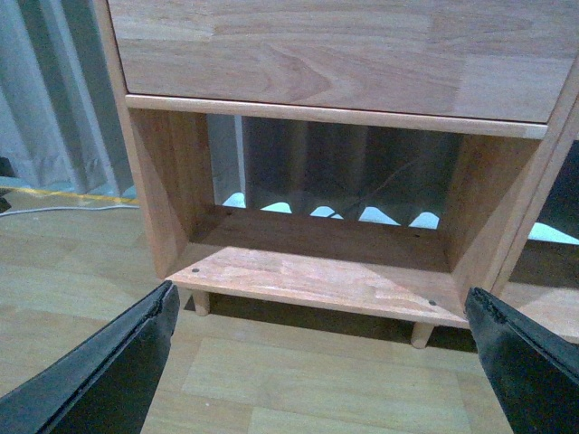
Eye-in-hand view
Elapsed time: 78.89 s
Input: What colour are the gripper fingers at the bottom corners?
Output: The gripper fingers are black.
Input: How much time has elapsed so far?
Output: The elapsed time is 78.89 s.
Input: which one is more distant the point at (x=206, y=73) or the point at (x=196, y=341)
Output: point at (x=196, y=341)
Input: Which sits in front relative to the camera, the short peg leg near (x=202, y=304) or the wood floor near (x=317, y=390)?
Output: wood floor
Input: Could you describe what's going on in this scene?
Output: A piece of wooden furniture with an open, empty compartment stands on a pale wood-look floor. Long curtains hang behind it, and two dark gripper fingers reach in from the lower corners of the view.
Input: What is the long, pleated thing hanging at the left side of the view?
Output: A curtain
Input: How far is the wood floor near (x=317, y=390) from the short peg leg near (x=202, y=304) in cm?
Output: 29.4
